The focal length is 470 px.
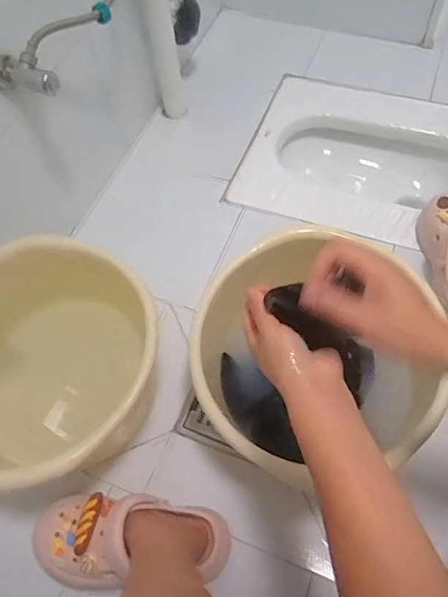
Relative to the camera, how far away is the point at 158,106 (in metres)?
1.08

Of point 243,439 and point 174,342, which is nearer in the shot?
point 243,439

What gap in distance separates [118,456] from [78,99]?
0.64m

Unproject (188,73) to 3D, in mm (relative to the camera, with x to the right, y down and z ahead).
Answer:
(-89, -559, 1132)

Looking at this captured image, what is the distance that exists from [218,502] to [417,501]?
285 mm

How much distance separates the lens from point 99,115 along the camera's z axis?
93.0 centimetres

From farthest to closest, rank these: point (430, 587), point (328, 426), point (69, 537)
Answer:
point (69, 537)
point (328, 426)
point (430, 587)

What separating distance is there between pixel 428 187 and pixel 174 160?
60.2 cm

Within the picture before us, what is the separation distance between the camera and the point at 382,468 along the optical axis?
352 mm

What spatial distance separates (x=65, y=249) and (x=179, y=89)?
23.21 inches

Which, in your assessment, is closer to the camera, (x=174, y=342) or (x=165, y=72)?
(x=174, y=342)

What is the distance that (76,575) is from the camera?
2.050 feet

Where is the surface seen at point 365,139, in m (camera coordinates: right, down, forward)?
(0.341, -0.386, 1.102)

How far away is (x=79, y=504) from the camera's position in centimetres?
65.9

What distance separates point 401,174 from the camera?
111.0 centimetres

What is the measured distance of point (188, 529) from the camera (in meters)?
0.62

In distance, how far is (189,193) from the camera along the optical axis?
3.298 ft

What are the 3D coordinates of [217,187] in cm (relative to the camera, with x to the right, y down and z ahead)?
(-1.3, -24.6, 101.5)

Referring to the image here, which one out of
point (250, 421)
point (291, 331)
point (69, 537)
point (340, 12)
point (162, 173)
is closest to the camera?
point (291, 331)

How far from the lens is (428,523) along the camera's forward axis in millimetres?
681

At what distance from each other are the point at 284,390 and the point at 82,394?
1.620 ft

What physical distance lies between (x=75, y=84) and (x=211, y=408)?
0.65 meters

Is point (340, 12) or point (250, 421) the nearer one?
point (250, 421)
